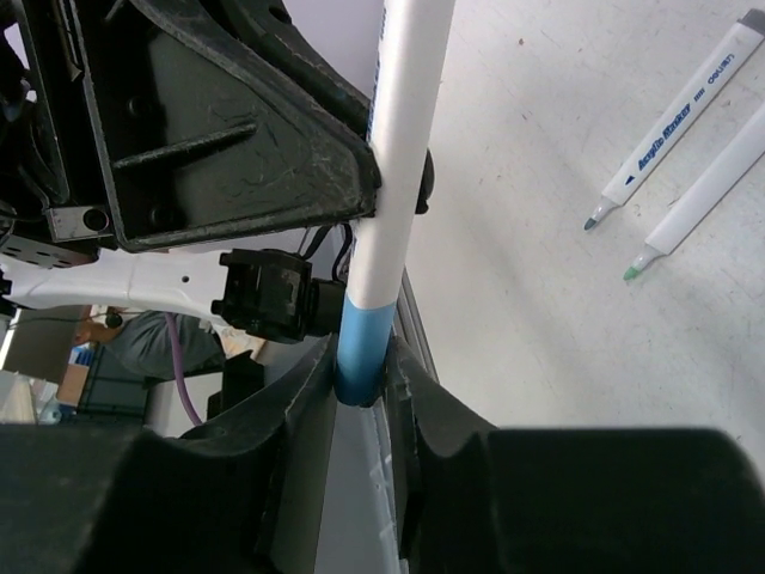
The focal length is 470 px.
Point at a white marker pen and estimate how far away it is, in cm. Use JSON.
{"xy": [745, 150], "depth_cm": 18.5}
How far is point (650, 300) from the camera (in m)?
0.22
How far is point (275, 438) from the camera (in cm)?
7.1
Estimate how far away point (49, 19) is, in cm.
13.0
